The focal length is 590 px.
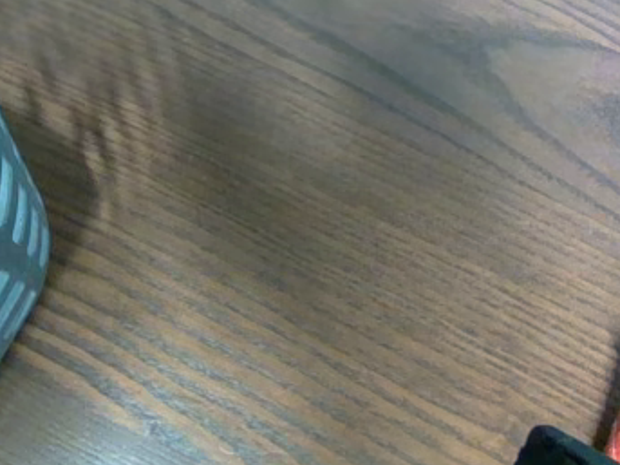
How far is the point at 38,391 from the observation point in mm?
249

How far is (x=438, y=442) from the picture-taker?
0.915 feet

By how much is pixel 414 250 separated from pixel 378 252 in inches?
0.72

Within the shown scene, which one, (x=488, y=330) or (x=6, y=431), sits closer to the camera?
(x=6, y=431)

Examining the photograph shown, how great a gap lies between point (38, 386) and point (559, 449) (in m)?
0.228

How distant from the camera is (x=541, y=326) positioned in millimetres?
301

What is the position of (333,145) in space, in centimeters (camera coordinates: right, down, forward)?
(1.1, -4.4, 30.3)

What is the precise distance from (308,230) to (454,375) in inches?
3.84

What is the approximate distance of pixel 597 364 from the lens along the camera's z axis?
0.301 metres

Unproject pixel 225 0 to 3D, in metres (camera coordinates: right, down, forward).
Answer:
(-0.046, -0.123, 0.312)

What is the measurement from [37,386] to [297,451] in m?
0.122

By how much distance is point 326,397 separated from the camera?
10.76 inches

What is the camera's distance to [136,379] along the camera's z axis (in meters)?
0.258

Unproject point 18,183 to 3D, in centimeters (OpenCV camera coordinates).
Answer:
(-10.1, -1.7, 19.4)

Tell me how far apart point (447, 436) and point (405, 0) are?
22.7 cm

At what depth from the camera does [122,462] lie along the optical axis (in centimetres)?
24.9

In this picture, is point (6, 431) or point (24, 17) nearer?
point (6, 431)

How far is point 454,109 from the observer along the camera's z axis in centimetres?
32.0

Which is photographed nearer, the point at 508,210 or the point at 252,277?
the point at 252,277

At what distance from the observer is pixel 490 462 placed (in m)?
0.281

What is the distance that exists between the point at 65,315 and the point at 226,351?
7.6 cm
